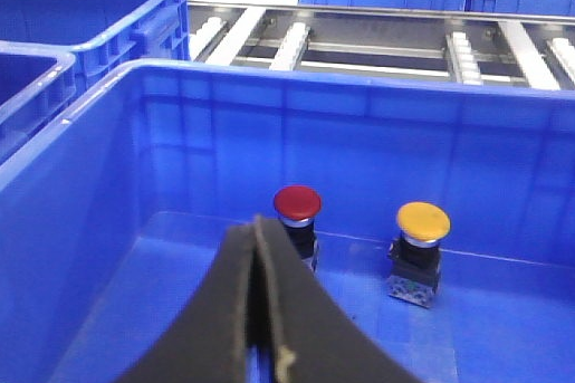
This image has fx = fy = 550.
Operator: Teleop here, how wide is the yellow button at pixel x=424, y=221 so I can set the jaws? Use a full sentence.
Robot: A gripper closing on the yellow button at pixel x=424, y=221 needs an opening of about 3.7 cm.
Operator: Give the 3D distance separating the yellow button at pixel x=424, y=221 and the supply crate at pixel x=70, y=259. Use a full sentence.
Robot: The vector from the yellow button at pixel x=424, y=221 to the supply crate at pixel x=70, y=259 has a length of 25.6 cm.
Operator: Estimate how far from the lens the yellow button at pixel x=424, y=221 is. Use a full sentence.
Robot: The camera is separated from the yellow button at pixel x=424, y=221 by 40.1 cm.
